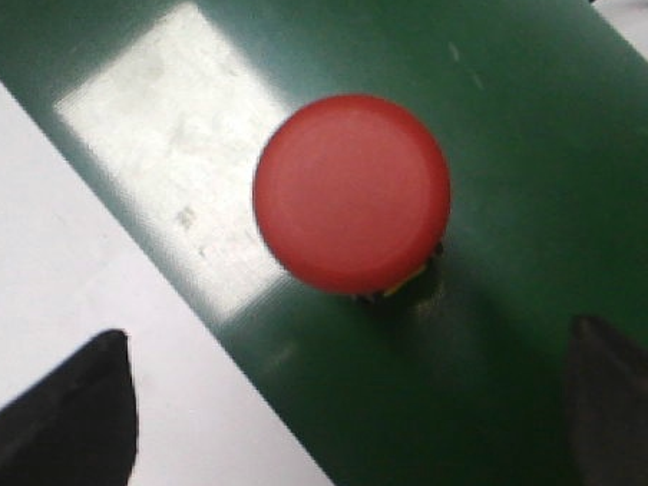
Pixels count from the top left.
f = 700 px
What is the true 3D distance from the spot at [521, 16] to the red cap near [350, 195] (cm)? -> 13.5 cm
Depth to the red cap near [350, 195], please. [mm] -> 99 mm
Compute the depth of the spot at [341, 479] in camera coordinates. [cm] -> 20.2 cm
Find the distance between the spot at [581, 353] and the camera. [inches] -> 4.2 in
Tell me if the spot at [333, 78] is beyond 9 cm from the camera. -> yep
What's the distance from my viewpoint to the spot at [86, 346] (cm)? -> 10.9 cm
